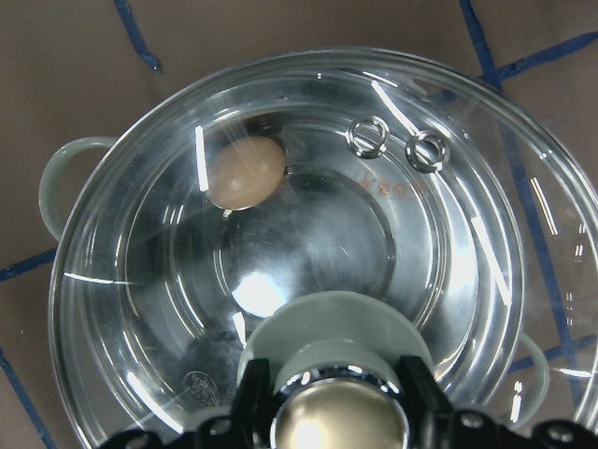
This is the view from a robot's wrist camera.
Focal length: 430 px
The camera sees the spot at pixel x=133, y=254 at a depth of 23.8 centimetres.
Between the spot at pixel x=108, y=194 and the spot at pixel x=249, y=289, the greater distance from the camera belongs to the spot at pixel x=249, y=289.
Taking depth into account, the spot at pixel x=176, y=224 and the spot at pixel x=249, y=289 are 7.3 centimetres apart.
The direct distance between the spot at pixel x=108, y=194 and the spot at pixel x=133, y=254 works out to 4.7 centimetres.
The distance from the camera to the spot at pixel x=480, y=392 is 23.8 centimetres.
The distance from the camera to the spot at pixel x=476, y=352 is 24.4 centimetres.
